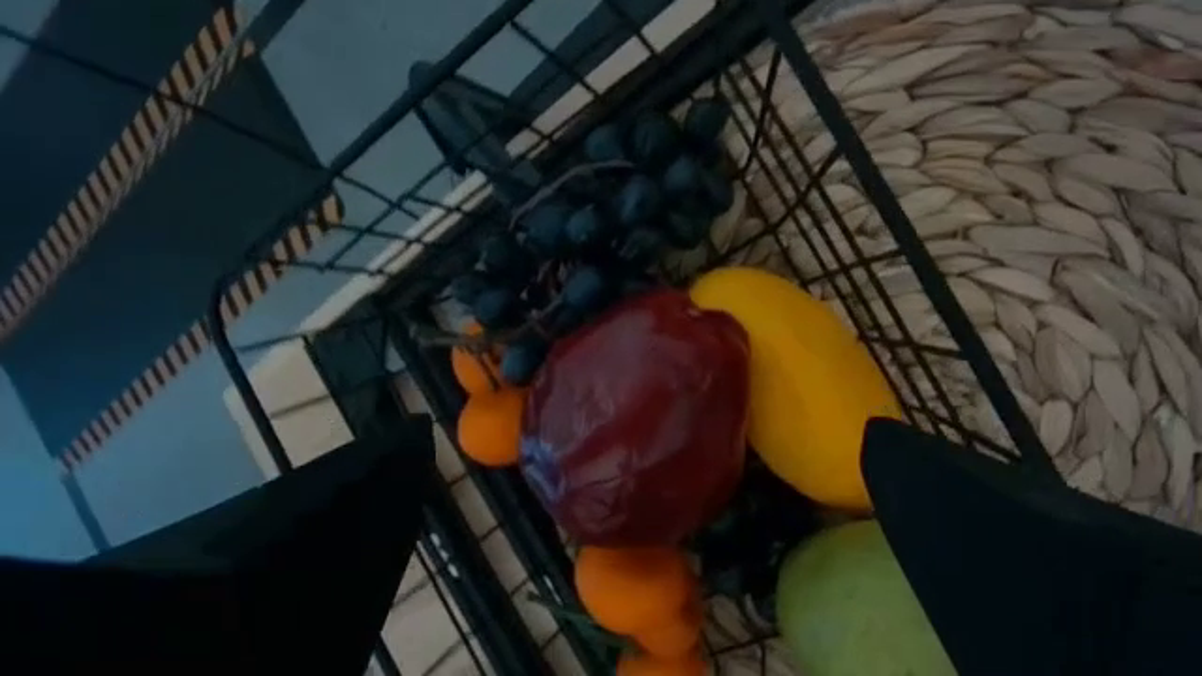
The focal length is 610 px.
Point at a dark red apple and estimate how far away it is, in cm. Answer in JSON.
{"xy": [635, 417], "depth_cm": 18.1}
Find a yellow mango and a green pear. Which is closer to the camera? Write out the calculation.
Yellow mango: at (808, 376), depth ≈ 21.8 cm
Green pear: at (868, 605), depth ≈ 18.2 cm
Compare the depths: 18.2 < 21.8
Closer: green pear
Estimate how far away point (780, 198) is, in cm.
26.7
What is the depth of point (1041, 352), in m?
0.24
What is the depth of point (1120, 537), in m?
0.06
